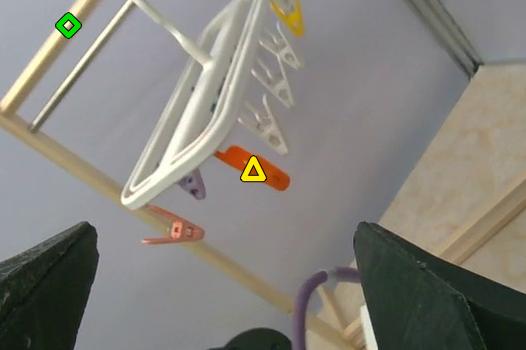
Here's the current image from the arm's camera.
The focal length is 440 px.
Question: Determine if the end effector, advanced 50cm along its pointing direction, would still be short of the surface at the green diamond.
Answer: No.

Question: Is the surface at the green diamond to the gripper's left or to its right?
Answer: left

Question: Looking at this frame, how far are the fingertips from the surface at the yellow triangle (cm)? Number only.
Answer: 18.3

